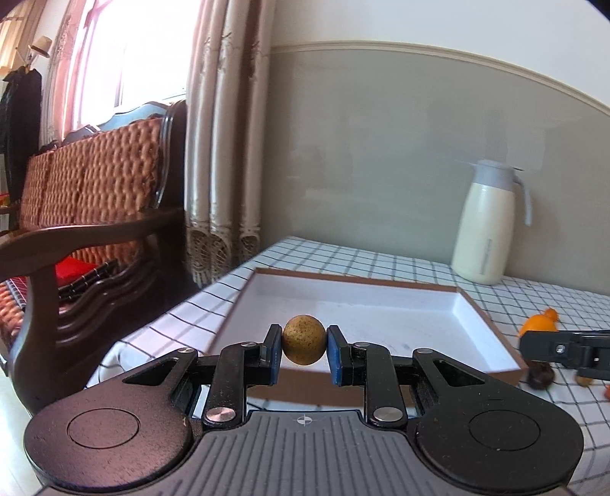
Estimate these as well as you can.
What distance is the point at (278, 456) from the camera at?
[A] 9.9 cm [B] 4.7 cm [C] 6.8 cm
B
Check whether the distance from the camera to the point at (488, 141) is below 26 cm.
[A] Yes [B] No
B
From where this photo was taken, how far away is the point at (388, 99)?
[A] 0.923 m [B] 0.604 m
B
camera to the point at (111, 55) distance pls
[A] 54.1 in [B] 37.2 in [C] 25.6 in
B
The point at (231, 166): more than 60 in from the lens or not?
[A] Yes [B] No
B
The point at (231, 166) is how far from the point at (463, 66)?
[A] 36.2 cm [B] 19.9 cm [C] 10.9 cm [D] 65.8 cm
D
